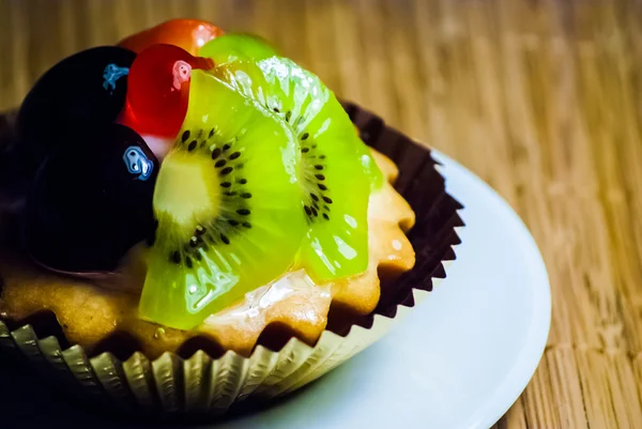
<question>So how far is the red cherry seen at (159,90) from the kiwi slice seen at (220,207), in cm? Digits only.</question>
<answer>2.4</answer>
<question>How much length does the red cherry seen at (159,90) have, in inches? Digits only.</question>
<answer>0.7</answer>
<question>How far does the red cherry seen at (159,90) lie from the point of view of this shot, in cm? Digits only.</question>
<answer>21.5</answer>
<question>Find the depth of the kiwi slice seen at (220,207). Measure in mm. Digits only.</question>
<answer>208</answer>
